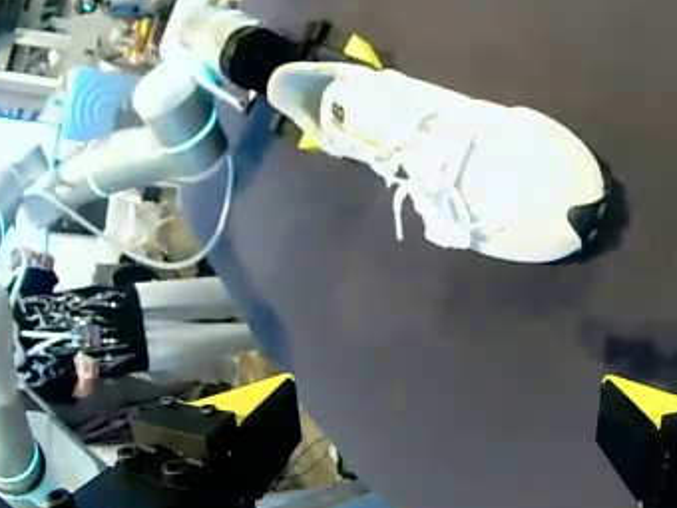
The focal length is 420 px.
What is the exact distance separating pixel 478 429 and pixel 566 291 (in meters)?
0.137

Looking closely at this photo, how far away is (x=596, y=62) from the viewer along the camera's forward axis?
0.231 m

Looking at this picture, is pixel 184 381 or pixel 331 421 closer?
pixel 331 421

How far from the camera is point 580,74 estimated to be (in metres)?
0.241

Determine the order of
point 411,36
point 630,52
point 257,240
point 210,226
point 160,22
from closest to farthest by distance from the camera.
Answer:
point 630,52
point 411,36
point 257,240
point 210,226
point 160,22

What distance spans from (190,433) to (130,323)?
1.744 m

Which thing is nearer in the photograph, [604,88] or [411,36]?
[604,88]

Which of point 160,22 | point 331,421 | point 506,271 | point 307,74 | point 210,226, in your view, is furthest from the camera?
point 160,22

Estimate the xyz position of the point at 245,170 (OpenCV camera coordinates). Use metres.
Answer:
(-0.158, -0.134, 0.678)

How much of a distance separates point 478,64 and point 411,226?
15.6 cm

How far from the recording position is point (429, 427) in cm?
35.0

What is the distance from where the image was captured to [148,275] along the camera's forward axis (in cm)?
354.1

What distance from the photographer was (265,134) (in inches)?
24.66

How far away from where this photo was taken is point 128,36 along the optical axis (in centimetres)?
405.8

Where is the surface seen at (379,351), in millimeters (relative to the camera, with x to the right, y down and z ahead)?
(38, 96, 403)

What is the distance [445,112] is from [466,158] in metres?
0.035

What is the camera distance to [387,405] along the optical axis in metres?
0.393

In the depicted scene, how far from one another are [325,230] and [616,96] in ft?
1.101

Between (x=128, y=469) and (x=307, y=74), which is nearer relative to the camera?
(x=128, y=469)

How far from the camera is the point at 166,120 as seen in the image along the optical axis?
20.98 inches

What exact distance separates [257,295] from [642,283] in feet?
1.687

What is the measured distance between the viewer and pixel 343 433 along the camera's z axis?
17.79 inches

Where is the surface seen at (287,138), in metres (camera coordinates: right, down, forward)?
(-0.075, -0.157, 0.565)
